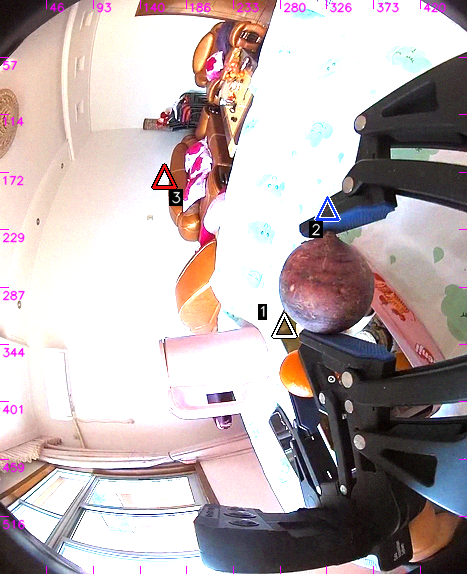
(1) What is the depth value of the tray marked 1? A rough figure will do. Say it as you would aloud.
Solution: Twelve inches
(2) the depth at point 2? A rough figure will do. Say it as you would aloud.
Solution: Four inches
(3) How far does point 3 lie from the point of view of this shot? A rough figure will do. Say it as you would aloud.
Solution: One hundred nineteen inches
